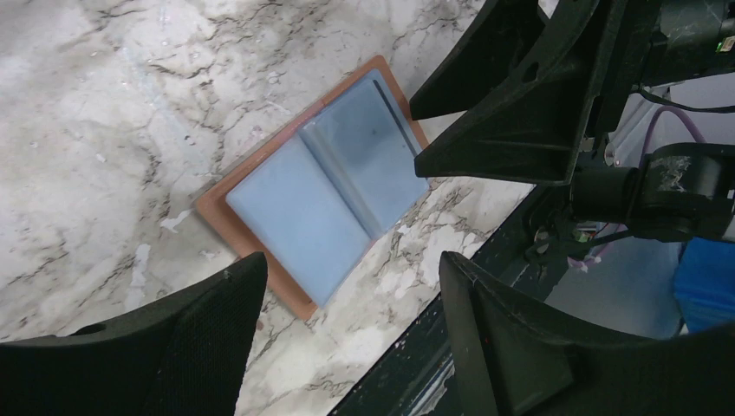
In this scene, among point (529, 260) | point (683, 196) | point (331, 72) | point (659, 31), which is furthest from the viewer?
point (529, 260)

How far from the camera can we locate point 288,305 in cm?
23.9

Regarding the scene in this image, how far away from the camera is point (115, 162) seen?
180mm

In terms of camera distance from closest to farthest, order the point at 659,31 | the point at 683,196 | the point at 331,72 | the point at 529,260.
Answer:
the point at 659,31 < the point at 331,72 < the point at 683,196 < the point at 529,260

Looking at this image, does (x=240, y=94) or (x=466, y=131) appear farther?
(x=240, y=94)

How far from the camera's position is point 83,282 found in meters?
0.177

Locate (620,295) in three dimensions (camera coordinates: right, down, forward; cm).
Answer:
(37.0, 12.4, 55.3)

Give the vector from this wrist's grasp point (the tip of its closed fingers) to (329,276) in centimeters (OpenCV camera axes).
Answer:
(-2.0, 2.3, 10.0)

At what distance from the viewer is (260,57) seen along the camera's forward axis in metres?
0.216

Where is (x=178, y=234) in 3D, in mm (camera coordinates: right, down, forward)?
(-103, 12, 200)

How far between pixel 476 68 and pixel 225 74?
0.146m

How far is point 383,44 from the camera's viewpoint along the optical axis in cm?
26.6

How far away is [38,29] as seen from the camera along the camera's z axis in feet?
0.521

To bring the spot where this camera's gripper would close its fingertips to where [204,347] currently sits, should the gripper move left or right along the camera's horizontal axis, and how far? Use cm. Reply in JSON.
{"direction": "left", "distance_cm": 3.4}

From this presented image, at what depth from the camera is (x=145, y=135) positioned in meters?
0.186

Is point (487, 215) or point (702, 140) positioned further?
point (702, 140)

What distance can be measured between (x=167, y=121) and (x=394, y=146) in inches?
5.66

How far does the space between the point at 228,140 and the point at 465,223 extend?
216 mm

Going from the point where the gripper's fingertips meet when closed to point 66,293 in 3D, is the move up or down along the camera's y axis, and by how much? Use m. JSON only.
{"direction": "down", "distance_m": 0.019}

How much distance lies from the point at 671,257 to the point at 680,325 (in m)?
0.169

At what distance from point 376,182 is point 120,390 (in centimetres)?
21.3

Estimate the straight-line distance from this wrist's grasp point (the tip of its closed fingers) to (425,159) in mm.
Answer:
83

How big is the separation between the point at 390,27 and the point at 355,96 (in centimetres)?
6.6

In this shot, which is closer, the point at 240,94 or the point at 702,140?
the point at 240,94

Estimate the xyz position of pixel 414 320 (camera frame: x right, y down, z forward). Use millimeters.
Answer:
(37, 90, 316)

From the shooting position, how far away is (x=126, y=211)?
0.185m

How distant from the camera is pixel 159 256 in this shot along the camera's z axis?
0.195 m
